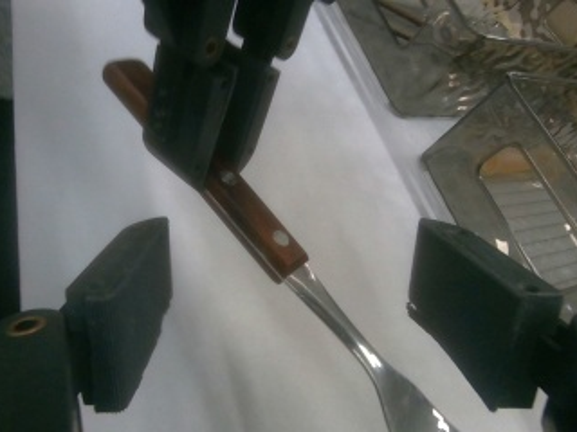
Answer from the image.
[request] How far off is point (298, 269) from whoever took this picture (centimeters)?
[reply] 12.4 cm.
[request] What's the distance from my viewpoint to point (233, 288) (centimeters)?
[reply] 18.0 cm.
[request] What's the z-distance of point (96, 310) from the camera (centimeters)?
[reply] 6.1 cm.
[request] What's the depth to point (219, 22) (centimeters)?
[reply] 9.0 cm.
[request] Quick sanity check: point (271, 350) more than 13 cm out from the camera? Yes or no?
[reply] Yes.
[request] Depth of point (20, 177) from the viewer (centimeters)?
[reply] 16.2 cm.
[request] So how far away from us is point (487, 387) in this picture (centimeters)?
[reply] 7.6 cm.
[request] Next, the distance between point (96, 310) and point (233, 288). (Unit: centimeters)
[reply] 12.0 cm.
